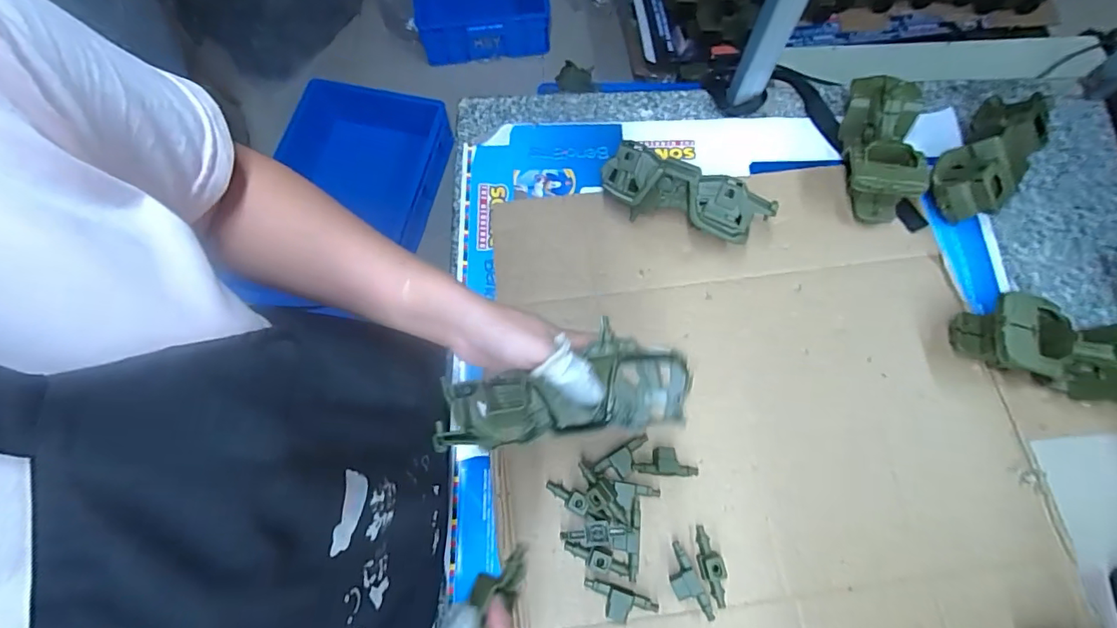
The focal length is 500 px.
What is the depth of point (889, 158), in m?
0.56
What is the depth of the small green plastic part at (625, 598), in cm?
45.7
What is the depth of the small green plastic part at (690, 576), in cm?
46.2
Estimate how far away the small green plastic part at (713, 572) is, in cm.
46.6
